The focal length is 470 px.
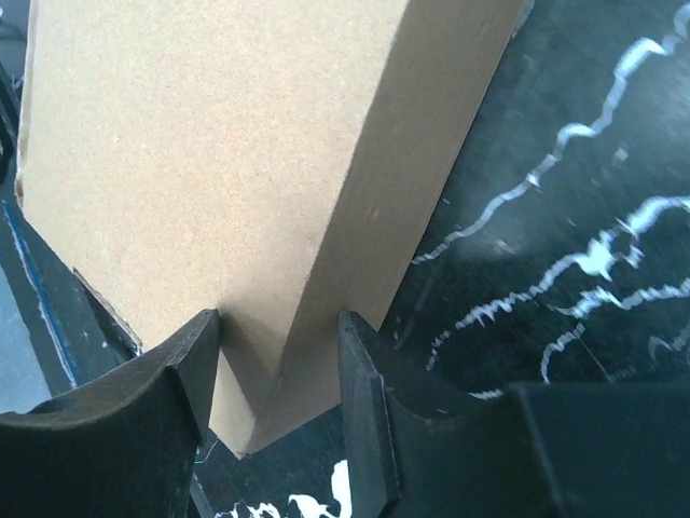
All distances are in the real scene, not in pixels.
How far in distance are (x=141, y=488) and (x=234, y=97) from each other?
0.10 metres

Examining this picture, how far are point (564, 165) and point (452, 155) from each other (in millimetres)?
32

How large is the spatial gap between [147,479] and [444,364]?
120mm

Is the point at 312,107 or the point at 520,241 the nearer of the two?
the point at 312,107

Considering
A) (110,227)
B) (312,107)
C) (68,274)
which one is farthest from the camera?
(68,274)

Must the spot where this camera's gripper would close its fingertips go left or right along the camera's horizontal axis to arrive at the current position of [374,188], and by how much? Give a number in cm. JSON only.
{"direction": "right", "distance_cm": 2.9}

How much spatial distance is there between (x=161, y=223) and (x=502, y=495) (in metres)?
0.15

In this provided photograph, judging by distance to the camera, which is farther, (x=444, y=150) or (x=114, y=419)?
(x=444, y=150)

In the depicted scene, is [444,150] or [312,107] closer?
[312,107]

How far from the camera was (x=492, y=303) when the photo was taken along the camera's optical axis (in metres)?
0.16

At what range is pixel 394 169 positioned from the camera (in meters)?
0.13

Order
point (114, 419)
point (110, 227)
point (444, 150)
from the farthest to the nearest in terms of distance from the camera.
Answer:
point (110, 227) → point (444, 150) → point (114, 419)

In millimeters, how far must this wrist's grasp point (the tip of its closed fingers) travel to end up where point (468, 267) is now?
66

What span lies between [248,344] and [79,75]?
137 millimetres

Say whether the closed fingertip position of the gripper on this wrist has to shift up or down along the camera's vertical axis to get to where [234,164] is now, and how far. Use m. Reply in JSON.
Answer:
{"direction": "up", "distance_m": 0.046}

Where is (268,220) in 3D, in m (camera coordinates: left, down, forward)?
(0.021, -0.011, 0.128)

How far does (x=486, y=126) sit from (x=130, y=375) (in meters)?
0.13

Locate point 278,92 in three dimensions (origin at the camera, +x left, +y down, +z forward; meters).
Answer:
(0.017, -0.043, 0.121)

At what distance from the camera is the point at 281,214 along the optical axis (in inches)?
4.93

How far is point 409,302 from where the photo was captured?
175 mm

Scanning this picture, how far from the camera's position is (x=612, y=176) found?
135 millimetres

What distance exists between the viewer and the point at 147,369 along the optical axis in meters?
0.09

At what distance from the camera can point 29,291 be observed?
1.279 ft

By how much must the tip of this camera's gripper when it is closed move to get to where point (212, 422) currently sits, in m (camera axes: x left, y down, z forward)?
(0.023, 0.036, 0.005)

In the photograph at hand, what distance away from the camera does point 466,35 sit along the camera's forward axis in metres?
0.12

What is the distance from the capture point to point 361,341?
0.11 meters

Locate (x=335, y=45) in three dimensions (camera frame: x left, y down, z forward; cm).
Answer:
(0.2, -5.0, 11.0)
